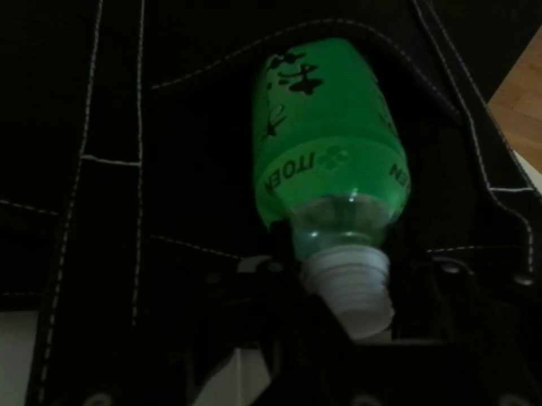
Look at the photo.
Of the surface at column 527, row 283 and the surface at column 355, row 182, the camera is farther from the surface at column 355, row 182.
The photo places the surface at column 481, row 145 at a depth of 23.4 centimetres.
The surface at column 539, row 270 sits 19.4 centimetres from the camera.
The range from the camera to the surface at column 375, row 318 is 13.7 centimetres.
